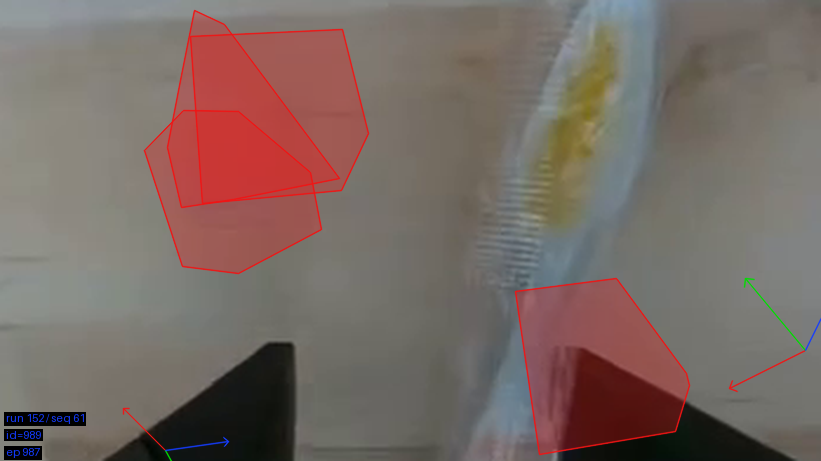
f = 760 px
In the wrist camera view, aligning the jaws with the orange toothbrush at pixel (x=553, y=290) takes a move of 19mm to the right and 10mm up.
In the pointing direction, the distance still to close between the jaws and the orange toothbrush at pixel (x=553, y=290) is 7mm.
